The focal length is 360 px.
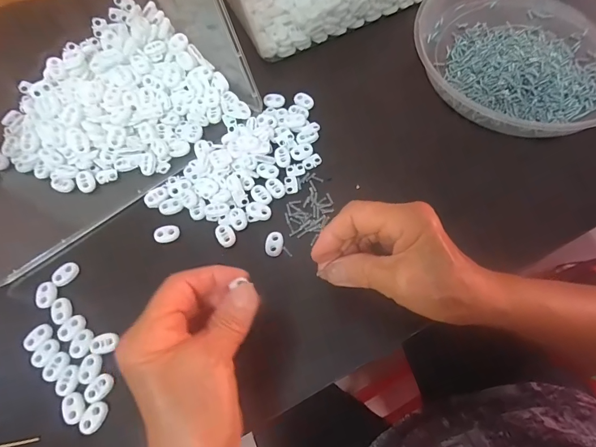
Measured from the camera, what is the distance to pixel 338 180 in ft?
1.62

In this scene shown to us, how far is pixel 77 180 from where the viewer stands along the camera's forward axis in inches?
14.73

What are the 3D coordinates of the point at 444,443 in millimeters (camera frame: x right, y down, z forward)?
(134, 201, 320)

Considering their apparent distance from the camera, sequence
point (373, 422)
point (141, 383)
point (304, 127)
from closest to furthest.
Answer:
1. point (141, 383)
2. point (304, 127)
3. point (373, 422)

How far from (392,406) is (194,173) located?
2.588 feet

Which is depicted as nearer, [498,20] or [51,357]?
[51,357]

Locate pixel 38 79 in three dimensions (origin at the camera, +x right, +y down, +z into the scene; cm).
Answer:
(-25.9, -14.5, 39.4)

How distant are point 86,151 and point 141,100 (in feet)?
0.24

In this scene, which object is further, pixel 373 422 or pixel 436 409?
pixel 373 422

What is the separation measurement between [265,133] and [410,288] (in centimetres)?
22.3

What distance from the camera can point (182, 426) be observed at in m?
0.19

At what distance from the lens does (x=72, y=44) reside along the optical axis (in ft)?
1.26

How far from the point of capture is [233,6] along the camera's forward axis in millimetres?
402

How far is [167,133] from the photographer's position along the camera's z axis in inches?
15.05

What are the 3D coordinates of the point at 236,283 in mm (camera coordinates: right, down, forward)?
(-39, 40, 244)

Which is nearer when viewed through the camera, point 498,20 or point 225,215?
point 225,215

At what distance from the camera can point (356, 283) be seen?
24.5 centimetres

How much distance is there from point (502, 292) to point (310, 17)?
0.33 metres

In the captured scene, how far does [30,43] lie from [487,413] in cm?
57.1

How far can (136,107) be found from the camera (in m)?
0.39

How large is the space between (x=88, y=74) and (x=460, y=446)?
1.635 feet

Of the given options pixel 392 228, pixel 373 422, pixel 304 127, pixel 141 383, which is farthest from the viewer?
pixel 373 422

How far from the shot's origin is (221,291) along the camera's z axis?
0.24 meters
